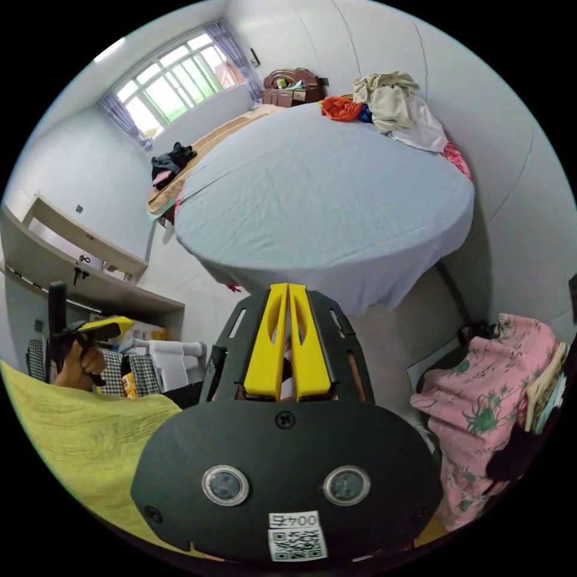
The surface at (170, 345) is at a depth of 106.4cm.
